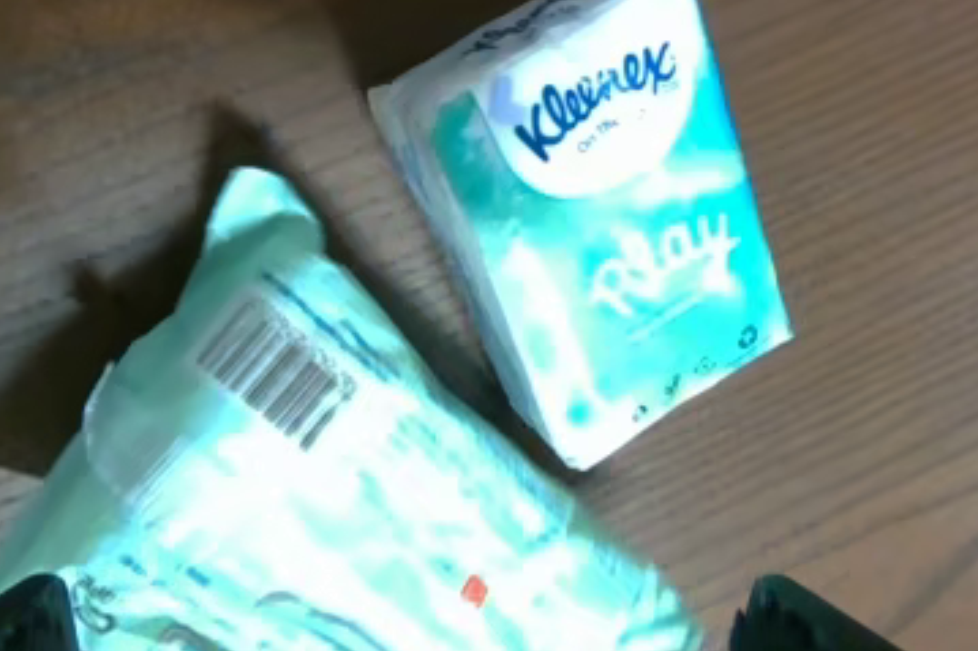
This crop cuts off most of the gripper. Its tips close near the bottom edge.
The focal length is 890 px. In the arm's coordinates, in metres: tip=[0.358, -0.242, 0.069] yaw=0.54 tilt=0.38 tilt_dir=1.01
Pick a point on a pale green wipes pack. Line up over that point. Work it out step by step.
Pale green wipes pack: at (322, 557)
Going straight down, the gripper lands at: (301, 467)
Offset right in the image ~ 0.003 m
Offset up in the image ~ -0.015 m
Image right, in the arm's axes = (cos(yaw), sin(yaw)) = (cos(0.54), sin(0.54)) = (0.858, 0.514)
Image up, in the arm's axes = (-sin(yaw), cos(yaw)) = (-0.514, 0.858)
Move = offset right * image right + offset up * image up = 0.003 * (0.858, 0.514) + (-0.015) * (-0.514, 0.858) = (0.010, -0.011) m
New position = tip + move = (0.358, -0.242) + (0.010, -0.011) = (0.368, -0.253) m
Distance to move = sqrt(0.010**2 + (-0.011)**2) = 0.015 m
Lined up before the move (within 0.02 m)? 0.015 < 0.02, so yes
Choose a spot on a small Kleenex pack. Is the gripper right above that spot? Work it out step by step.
Small Kleenex pack: at (559, 132)
Going straight down, the gripper lands at: (301, 467)
Offset right in the image ~ 0.041 m
Offset up in the image ~ 0.049 m
Image right, in the arm's axes = (cos(yaw), sin(yaw)) = (cos(0.54), sin(0.54)) = (0.858, 0.514)
Image up, in the arm's axes = (-sin(yaw), cos(yaw)) = (-0.514, 0.858)
Move = offset right * image right + offset up * image up = 0.041 * (0.858, 0.514) + 0.049 * (-0.514, 0.858) = (0.010, 0.063) m
New position = tip + move = (0.358, -0.242) + (0.010, 0.063) = (0.368, -0.179) m
Distance to move = sqrt(0.010**2 + 0.063**2) = 0.064 m
Lined up (within 0.02 m)? 0.064 >= 0.02, so no
